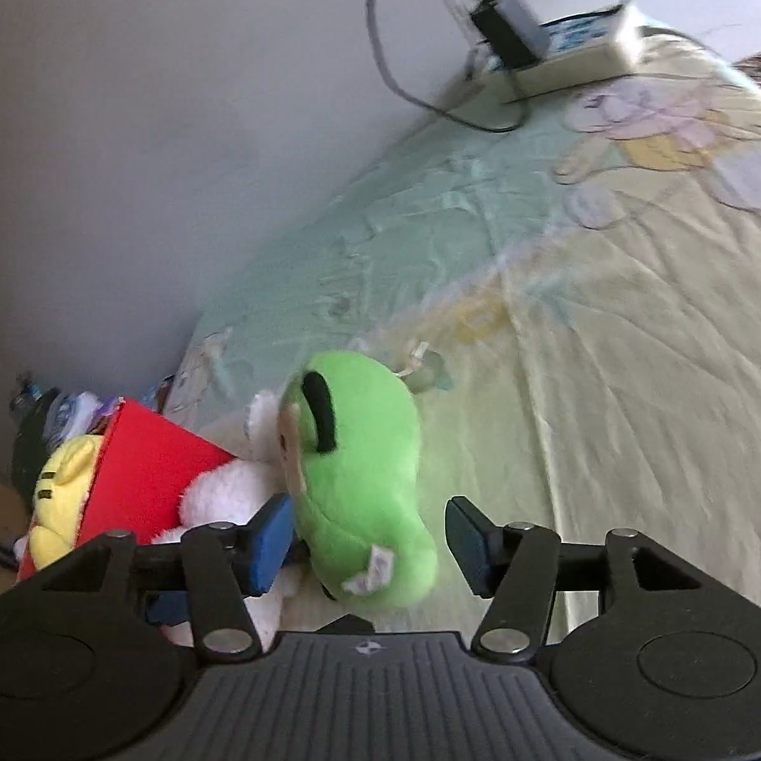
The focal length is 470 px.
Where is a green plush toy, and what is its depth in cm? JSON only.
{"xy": [347, 415], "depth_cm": 20.4}
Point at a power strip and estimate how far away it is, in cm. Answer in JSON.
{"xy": [590, 46], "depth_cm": 26.1}
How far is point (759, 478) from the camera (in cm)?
11.9
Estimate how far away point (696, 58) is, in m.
0.214
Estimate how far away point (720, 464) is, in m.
0.133
